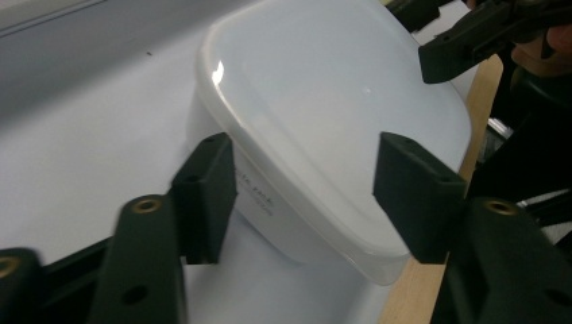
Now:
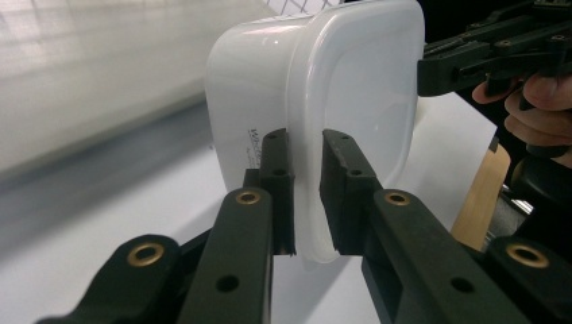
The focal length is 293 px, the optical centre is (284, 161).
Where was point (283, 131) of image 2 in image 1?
moved
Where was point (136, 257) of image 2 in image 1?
on the gripper
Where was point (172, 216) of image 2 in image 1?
[99, 146]
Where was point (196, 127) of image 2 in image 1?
[123, 26]
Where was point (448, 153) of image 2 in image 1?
hidden
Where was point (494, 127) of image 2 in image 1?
hidden
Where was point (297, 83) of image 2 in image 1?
out of view
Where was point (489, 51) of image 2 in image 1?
moved
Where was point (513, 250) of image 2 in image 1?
on the gripper
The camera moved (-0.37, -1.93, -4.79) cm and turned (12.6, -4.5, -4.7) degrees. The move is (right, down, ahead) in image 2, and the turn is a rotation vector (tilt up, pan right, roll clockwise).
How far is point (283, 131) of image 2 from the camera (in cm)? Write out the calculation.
Match in image 1: it moved, so can't triangulate
Estimated depth ≈ 11.1 cm
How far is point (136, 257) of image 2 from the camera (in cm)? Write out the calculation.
Match in image 1: it moves with the camera, so can't triangulate
Estimated depth ≈ 5.8 cm
